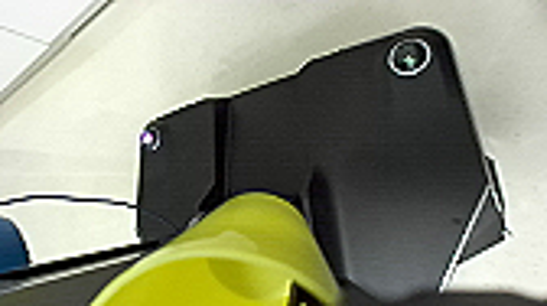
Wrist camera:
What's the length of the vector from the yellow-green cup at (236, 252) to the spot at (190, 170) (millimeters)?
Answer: 528 mm
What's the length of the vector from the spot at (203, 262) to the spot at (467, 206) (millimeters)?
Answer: 349 mm
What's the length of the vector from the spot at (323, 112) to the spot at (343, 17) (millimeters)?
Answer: 447 mm
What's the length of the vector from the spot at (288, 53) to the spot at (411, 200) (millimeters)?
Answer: 599 mm
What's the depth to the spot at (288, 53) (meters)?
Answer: 0.859 m
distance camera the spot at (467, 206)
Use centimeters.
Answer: 36.5 cm
